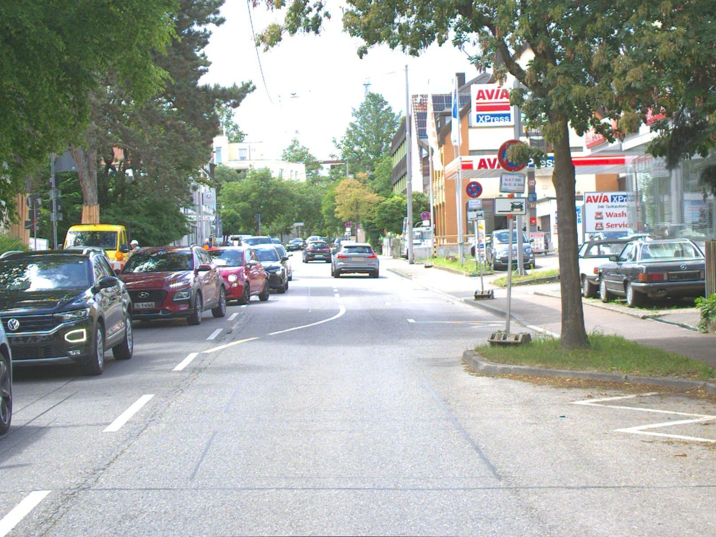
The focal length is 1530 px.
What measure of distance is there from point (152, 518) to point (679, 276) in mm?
21884

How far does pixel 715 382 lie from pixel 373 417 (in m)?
4.07

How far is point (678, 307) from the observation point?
1149 inches

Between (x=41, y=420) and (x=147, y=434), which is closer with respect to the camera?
(x=147, y=434)

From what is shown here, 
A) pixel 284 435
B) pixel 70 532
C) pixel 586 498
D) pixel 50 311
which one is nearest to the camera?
pixel 70 532

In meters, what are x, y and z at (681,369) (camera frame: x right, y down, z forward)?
(3.46, 1.08, 16.48)

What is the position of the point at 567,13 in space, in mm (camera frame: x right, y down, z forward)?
(2267, -2742, 16603)

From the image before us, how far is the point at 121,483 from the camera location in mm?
9558

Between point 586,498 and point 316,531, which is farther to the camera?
point 586,498

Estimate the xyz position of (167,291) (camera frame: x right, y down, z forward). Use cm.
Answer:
(-365, 43, 2925)

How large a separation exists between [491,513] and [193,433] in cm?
391

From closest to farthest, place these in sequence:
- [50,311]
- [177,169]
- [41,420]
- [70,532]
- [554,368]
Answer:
[70,532]
[41,420]
[554,368]
[50,311]
[177,169]

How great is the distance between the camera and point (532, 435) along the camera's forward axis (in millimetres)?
11925

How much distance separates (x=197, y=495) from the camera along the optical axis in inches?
353

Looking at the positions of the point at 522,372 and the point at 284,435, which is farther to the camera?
the point at 522,372

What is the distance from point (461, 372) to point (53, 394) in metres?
4.70

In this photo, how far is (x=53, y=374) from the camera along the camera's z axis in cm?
1828

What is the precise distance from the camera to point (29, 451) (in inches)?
436

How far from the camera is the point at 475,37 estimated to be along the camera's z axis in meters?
18.0

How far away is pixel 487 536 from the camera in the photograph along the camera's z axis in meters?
7.94

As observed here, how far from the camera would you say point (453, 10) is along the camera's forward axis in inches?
697

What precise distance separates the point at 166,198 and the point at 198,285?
159ft

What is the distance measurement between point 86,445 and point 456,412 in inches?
139
